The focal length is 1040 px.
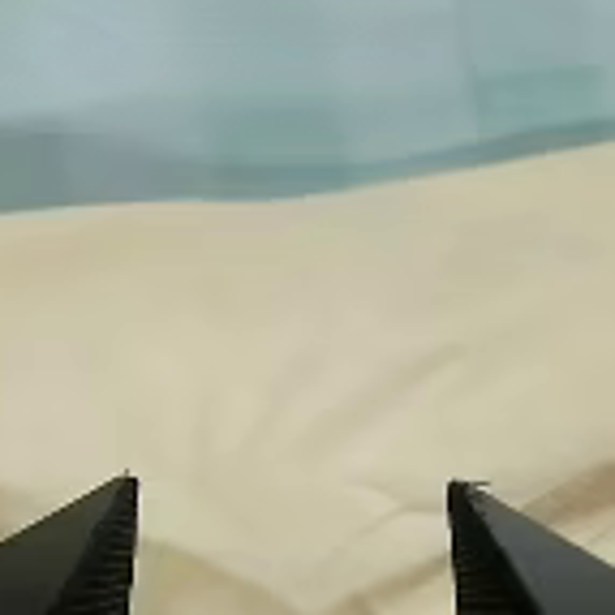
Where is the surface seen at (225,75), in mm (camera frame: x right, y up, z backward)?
(-23, 64, -289)

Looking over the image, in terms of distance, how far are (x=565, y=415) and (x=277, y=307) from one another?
87mm

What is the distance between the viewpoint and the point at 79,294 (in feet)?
0.896

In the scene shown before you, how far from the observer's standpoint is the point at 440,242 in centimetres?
29.2

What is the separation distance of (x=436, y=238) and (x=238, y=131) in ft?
0.206

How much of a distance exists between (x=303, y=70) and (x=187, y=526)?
0.130 metres

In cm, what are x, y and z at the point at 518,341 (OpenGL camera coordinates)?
(6.0, -1.0, -29.2)

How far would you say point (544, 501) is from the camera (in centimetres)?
28.8

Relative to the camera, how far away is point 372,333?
0.285m

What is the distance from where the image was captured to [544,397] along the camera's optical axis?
11.48 inches

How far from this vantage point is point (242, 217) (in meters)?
0.284

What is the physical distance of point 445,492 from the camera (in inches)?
11.12

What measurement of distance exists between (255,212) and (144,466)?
0.075 m

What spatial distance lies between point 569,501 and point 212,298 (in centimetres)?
11.5

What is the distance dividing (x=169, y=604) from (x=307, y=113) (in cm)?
13.9

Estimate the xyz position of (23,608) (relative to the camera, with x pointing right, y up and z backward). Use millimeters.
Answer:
(-22, -24, -80)

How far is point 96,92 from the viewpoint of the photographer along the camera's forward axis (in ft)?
0.925

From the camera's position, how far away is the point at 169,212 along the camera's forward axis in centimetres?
28.0
